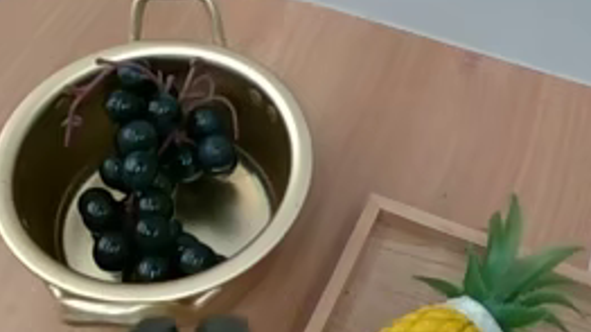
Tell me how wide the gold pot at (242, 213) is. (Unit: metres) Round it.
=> Close to 0.16 m.
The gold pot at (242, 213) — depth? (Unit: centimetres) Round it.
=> It's about 50 cm away.
